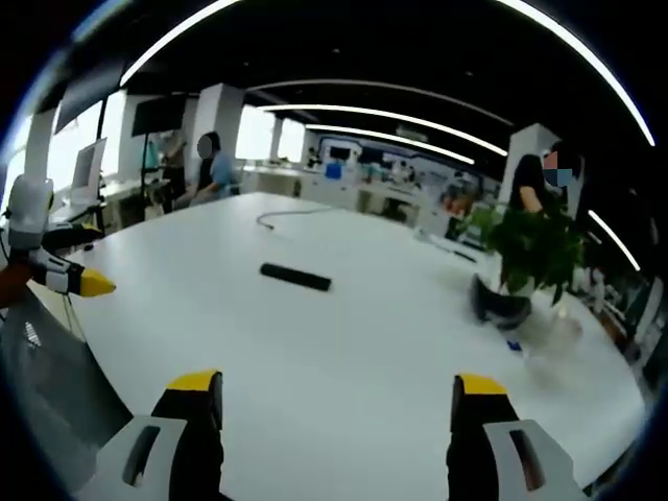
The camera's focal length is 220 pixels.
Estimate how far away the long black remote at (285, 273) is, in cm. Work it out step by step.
True span ≈ 14.8 cm
Endpoints: (261, 267), (329, 285)
Span in pixels = √((329 - 261)² + (285 - 267)²) = 70 px
Depth = focal length × true span / span in pixels = 220 × 14.8 / 70 = 46.5 cm
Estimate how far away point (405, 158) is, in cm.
431.7
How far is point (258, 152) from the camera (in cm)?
421.5
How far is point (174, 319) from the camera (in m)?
0.273
